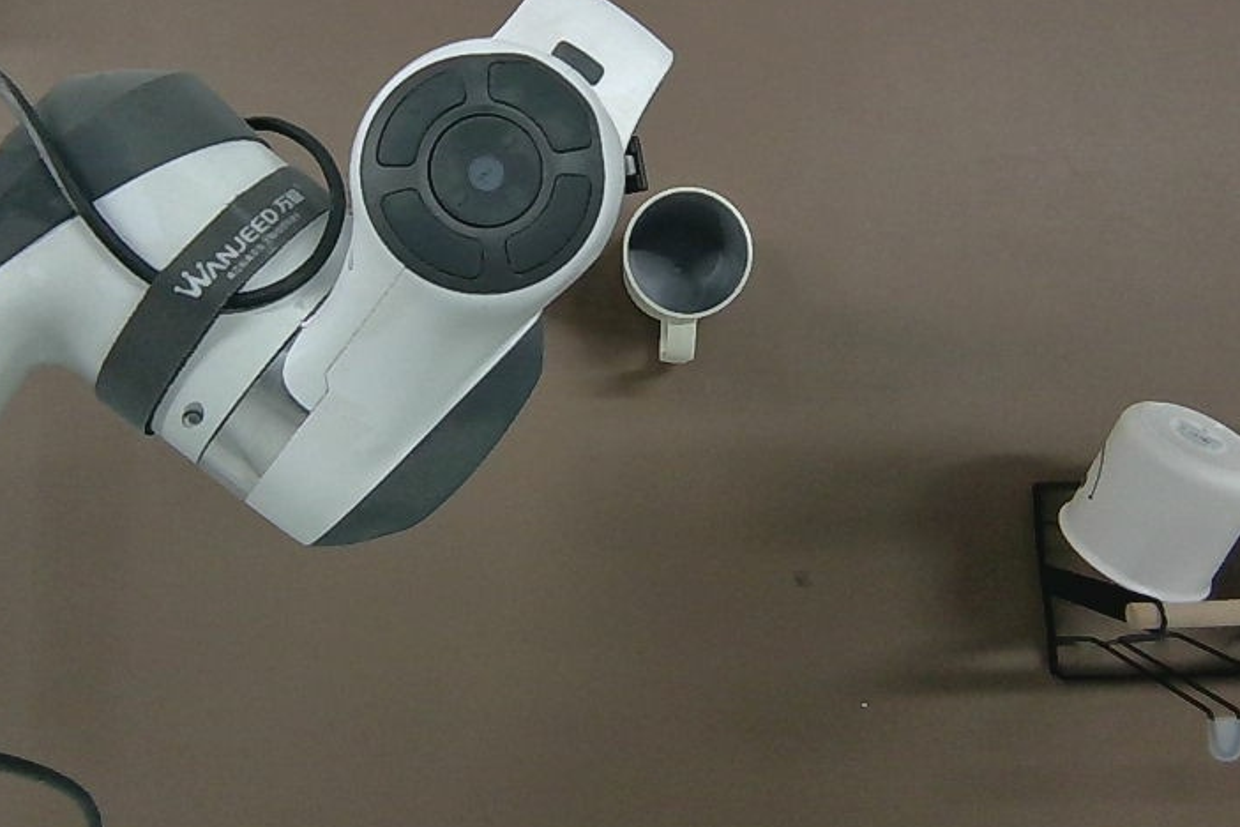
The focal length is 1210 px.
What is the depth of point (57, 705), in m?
0.814
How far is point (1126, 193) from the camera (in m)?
0.854
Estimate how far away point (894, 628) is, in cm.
83.2
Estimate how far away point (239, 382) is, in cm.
36.6
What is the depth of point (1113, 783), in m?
0.815
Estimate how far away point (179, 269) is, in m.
0.362
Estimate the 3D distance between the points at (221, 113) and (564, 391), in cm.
48.4
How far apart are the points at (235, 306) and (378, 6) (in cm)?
55.8
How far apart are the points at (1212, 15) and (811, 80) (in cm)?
29.5
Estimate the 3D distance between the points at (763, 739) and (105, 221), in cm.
62.4
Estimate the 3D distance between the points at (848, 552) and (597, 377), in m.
0.212
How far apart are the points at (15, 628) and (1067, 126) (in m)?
0.812
